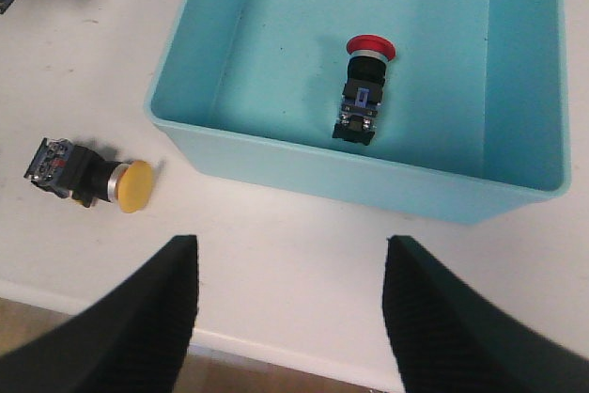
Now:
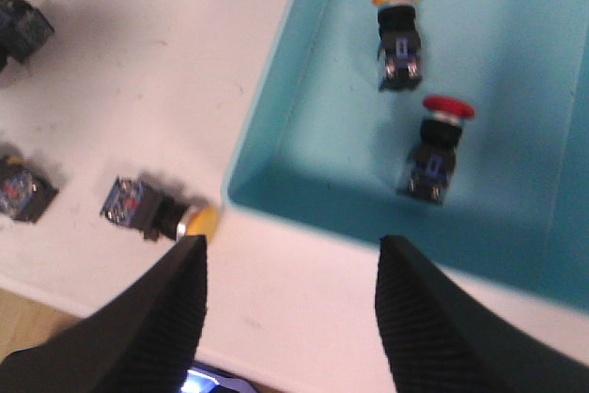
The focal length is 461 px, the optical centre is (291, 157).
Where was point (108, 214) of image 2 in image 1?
[34, 178]
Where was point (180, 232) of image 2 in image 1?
[111, 187]
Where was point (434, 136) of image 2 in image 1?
[359, 73]
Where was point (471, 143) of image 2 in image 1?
[398, 88]
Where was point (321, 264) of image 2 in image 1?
[264, 213]
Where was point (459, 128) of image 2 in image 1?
[382, 62]
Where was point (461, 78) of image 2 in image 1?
[383, 33]
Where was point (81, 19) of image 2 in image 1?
[11, 5]
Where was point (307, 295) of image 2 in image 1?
[252, 245]
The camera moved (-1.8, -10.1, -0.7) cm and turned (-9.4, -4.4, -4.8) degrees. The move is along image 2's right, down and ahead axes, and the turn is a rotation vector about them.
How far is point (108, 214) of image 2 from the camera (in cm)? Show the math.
Match in image 1: (34, 178)
Lens distortion: small
Corrected for the turn = (34, 178) rotated by (9.4, 4.4, 4.8) degrees = (79, 83)
Parallax in y = 83 − 214 = -131 px
Pixels from centre = 83 − 157 = -74 px
Depth = (focal length × move down − pixels from centre × move ahead) ÷ parallax = (461 × (-10.1) − (-74) × (-0.7)) ÷ (-131) = (-4656.1 − 51.8) ÷ (-131) = -4707.9 ÷ (-131) = 35.9 cm
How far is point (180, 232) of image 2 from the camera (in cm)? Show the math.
Match in image 1: (111, 187)
Lens distortion: small
Corrected for the turn = (111, 187) rotated by (9.4, 4.4, 4.8) degrees = (151, 98)
Parallax in y = 98 − 232 = -134 px
Pixels from centre = 98 − 157 = -59 px
Depth = (focal length × move down − pixels from centre × move ahead) ÷ parallax = (461 × (-10.1) − (-59) × (-0.7)) ÷ (-134) = (-4656.1 − 41.3) ÷ (-134) = -4697.4 ÷ (-134) = 35.1 cm
